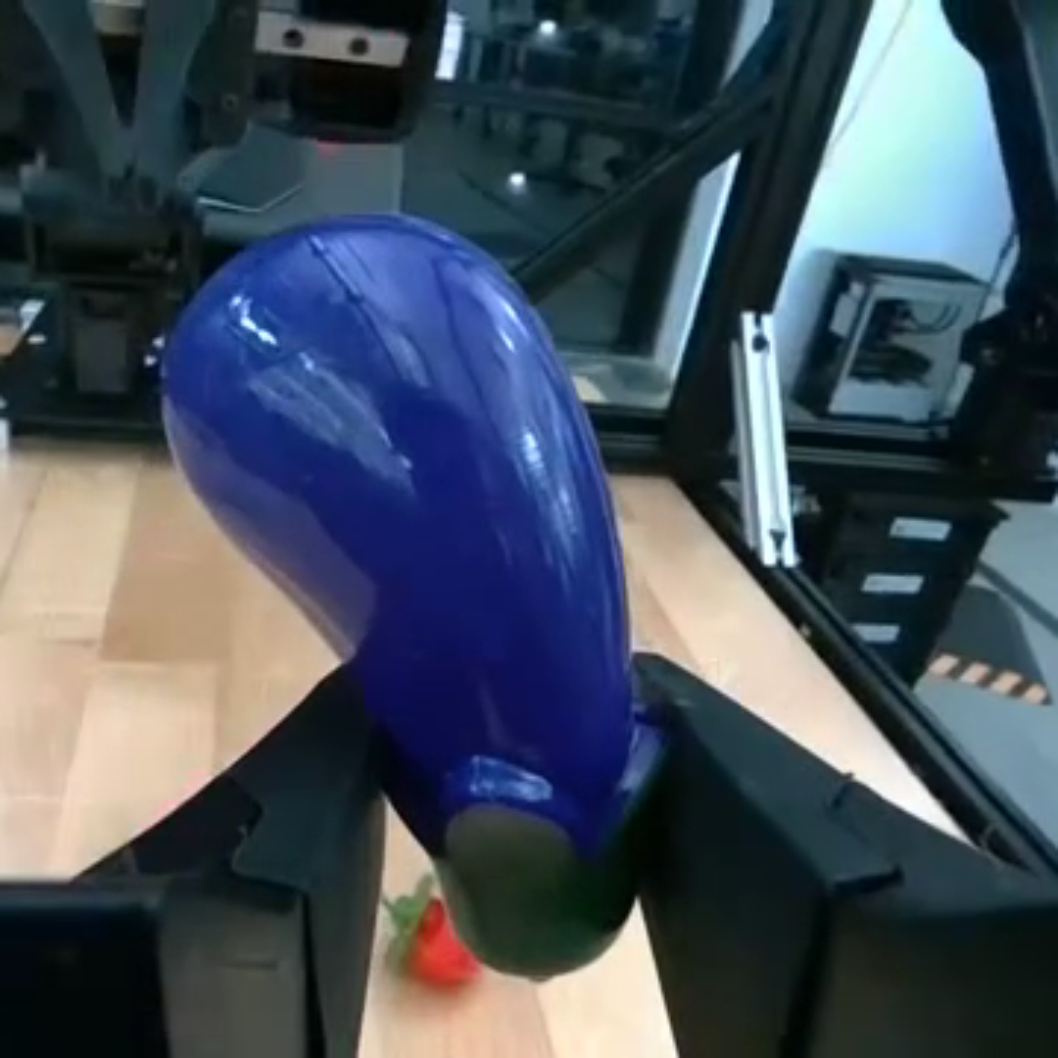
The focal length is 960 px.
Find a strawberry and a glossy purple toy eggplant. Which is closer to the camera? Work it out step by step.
Strawberry: at (427, 953), depth: about 26.2 cm
Glossy purple toy eggplant: at (374, 421), depth: about 8.1 cm
Depths: 8.1 < 26.2
Closer: glossy purple toy eggplant
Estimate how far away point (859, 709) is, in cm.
42.3
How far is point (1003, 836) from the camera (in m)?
0.358
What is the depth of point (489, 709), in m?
0.085
